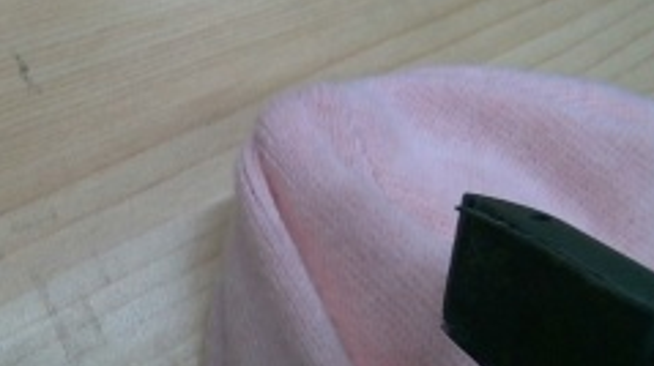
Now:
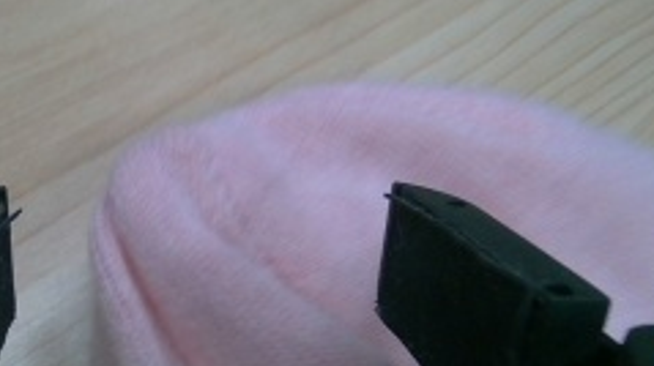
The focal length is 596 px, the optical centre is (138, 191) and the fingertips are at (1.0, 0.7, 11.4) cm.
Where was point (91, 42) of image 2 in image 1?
[209, 20]
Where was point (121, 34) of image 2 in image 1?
[237, 16]
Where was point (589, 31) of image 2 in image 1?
out of view
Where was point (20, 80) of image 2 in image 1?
[143, 48]
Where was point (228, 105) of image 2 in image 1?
[357, 76]
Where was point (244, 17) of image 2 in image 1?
[352, 12]
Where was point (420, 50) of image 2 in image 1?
[518, 55]
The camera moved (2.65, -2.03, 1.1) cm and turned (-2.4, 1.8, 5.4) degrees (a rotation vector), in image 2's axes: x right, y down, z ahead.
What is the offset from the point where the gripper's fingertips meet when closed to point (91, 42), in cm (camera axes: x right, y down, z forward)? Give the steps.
In image 1: (209, 20)
Lens distortion: small
With the camera's turn undone = (209, 20) rotated by (2.4, -1.8, -5.4) degrees = (173, -12)
Disparity in x = 173 - 91 = 82 px
Pixels from centre = 173 - 138 = 35 px
Depth = (focal length · move right - pixels from centre · move ahead) / disparity = (596 · 2.65 - 35 · 1.1) / 82 = (1579.4 - 38.5) / 82 = 1540.9 / 82 = 18.8 cm
Right of the camera = (x - centre x) · depth / focal length = (91 - 138) · 18.8 / 596 = -1.5 cm
Down from the camera = (y - centre y) · depth / focal length = (42 - 191) · 18.8 / 596 = -4.7 cm
From the fingertips = (right, down, depth) - fingertips = (-1.5, -4.7, 18.8) - (1.0, 0.7, 11.4) = (-2.5, -5.4, 7.4) cm
Between the fingers? no
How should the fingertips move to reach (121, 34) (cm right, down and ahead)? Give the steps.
In image 1: (237, 16)
Lens distortion: small
With the camera's turn undone = (237, 16) rotated by (2.4, -1.8, -5.4) degrees = (201, -18)
Disparity in x = 201 - 121 = 80 px
Pixels from centre = 201 - 138 = 63 px
Depth = (focal length · move right - pixels from centre · move ahead) / disparity = (596 · 2.65 - 63 · 1.1) / 80 = (1579.4 - 69.3) / 80 = 1510.1 / 80 = 18.9 cm
Right of the camera = (x - centre x) · depth / focal length = (121 - 138) · 18.9 / 596 = -0.5 cm
Down from the camera = (y - centre y) · depth / focal length = (34 - 191) · 18.9 / 596 = -5.0 cm
From the fingertips = (right, down, depth) - fingertips = (-0.5, -5.0, 18.9) - (1.0, 0.7, 11.4) = (-1.5, -5.7, 7.5) cm
Between the fingers? no
